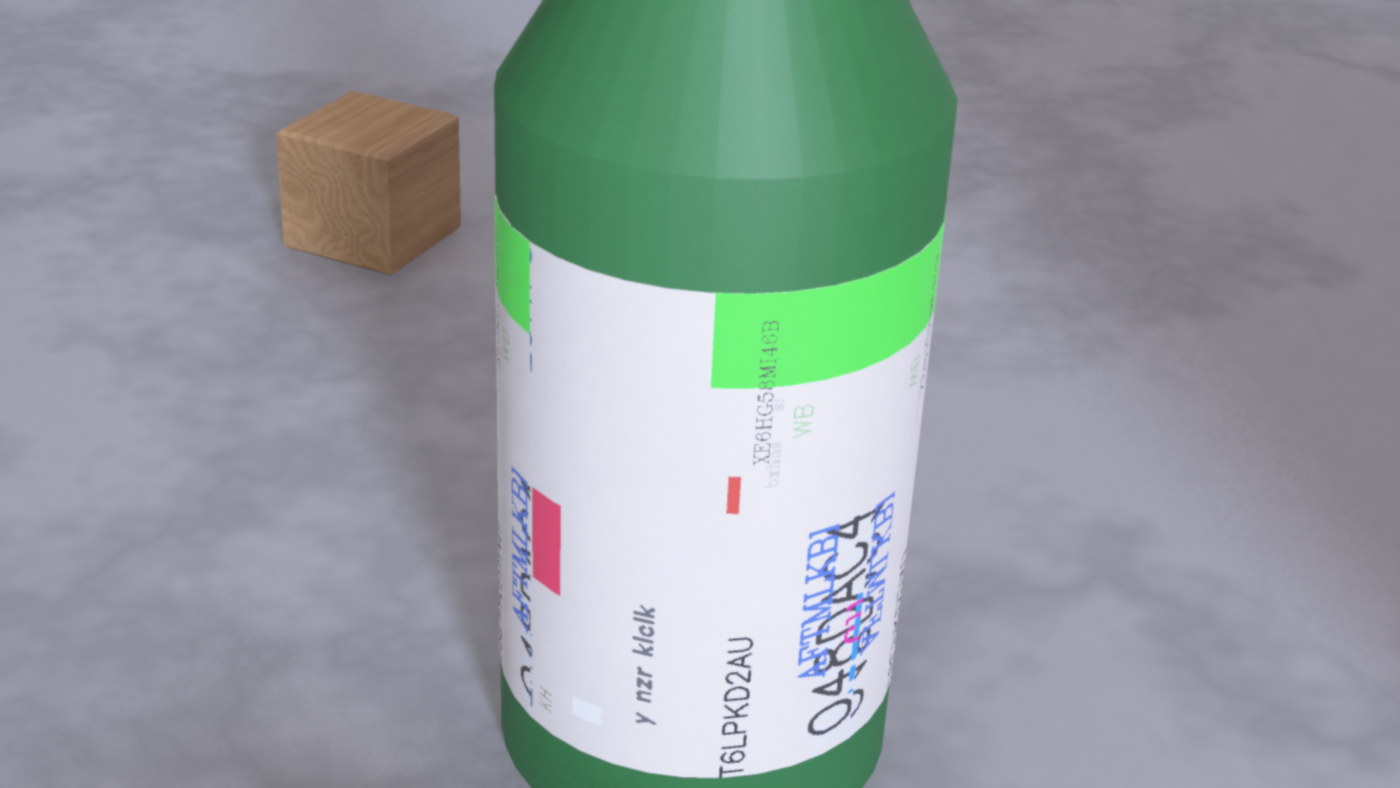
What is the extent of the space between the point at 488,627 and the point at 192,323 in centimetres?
13.6

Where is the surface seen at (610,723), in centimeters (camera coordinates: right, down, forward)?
(-1.4, 5.0, 29.3)

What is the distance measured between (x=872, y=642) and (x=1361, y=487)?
0.154 metres

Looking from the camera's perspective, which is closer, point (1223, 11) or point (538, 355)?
point (538, 355)

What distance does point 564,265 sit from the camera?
259 millimetres

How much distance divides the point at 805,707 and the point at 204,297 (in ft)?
0.724

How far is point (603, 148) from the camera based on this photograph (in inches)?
9.77

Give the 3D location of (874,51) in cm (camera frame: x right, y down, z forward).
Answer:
(2.3, -4.5, 25.2)

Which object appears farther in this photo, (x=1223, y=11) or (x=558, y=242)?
(x=1223, y=11)

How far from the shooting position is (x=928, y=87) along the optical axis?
260 millimetres

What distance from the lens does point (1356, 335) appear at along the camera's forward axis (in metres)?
0.463

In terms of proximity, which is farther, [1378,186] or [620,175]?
[1378,186]

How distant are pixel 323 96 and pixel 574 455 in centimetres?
32.2

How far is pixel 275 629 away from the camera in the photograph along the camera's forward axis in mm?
346

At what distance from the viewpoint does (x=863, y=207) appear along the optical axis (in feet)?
0.828

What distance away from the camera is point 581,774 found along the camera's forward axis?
301mm

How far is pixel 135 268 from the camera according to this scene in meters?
0.466
